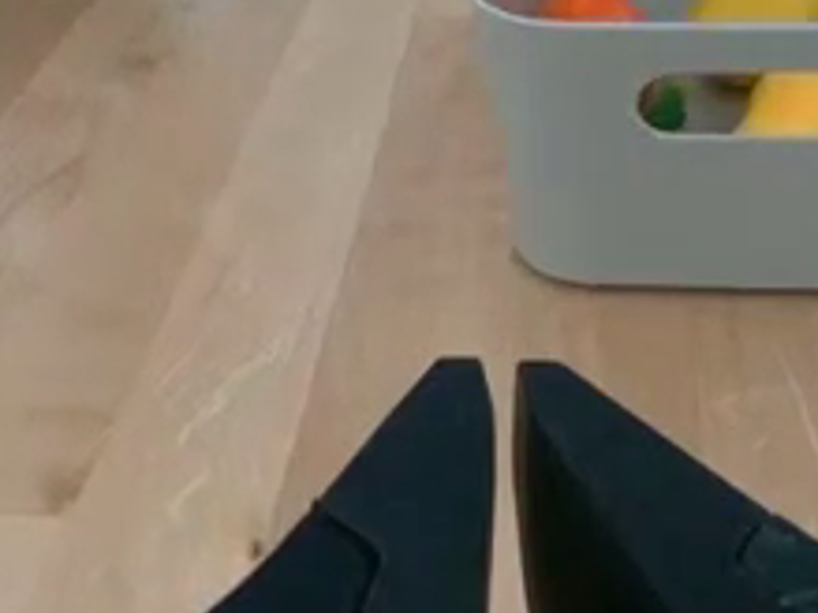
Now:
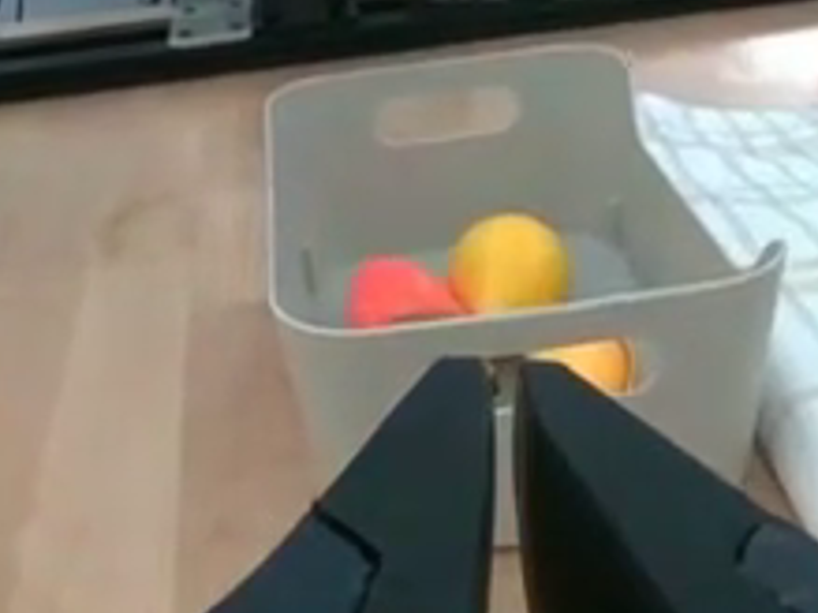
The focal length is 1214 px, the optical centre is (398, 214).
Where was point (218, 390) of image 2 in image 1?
[427, 98]
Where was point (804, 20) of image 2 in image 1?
out of view
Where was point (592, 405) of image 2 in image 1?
on the gripper
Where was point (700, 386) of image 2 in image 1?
out of view
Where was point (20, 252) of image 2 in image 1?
out of view
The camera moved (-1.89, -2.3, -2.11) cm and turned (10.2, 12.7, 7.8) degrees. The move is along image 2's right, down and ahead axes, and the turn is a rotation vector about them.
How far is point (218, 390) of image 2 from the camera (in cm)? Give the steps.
Match in image 1: (427, 98)
Lens distortion: small
Corrected for the turn = (427, 98) rotated by (-10.2, -12.7, -7.8) degrees = (153, 331)
Disparity in x = 153 - 218 = -65 px
Pixels from centre = 153 - 398 = -245 px
Depth = (focal length · move right - pixels from centre · move ahead) / disparity = (1214 · (-1.89) - (-245) · (-2.11)) / (-65) = (-2294.46 - 516.95) / (-65) = -2811.41 / (-65) = 43.3 cm
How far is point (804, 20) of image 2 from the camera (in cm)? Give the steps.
Match in image 1: out of view, so can't triangulate
Depth by eye ≈ 74.0 cm
